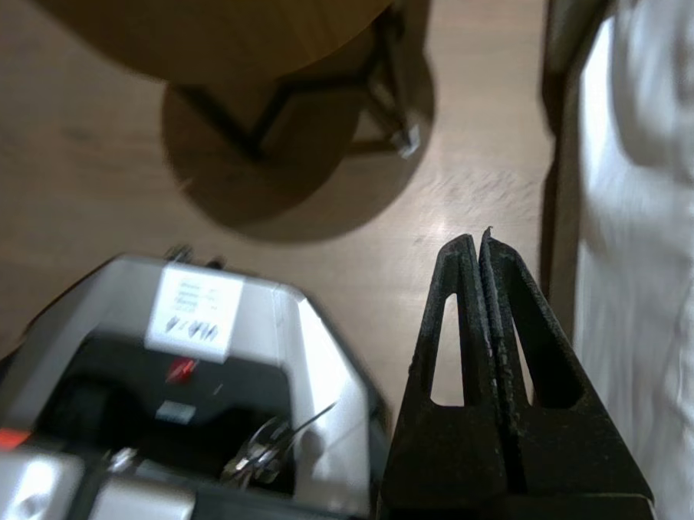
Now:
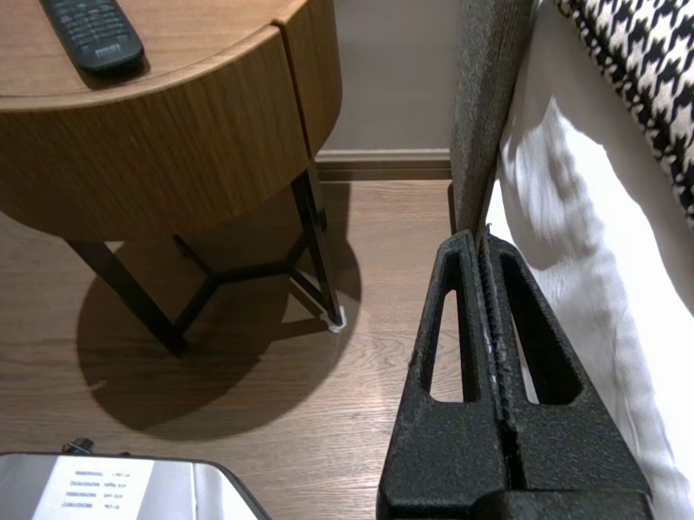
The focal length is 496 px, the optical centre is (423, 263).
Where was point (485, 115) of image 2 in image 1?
out of view
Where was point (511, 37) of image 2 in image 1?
out of view
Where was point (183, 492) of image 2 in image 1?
[268, 313]
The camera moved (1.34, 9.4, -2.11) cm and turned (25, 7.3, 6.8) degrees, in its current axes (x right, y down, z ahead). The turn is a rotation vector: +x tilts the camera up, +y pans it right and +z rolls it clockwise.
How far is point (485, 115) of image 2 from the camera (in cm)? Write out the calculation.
Same point in image 1: out of view, so can't triangulate
Depth ≈ 62.8 cm
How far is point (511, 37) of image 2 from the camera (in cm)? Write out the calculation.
Same point in image 1: out of view, so can't triangulate
Depth ≈ 51.7 cm
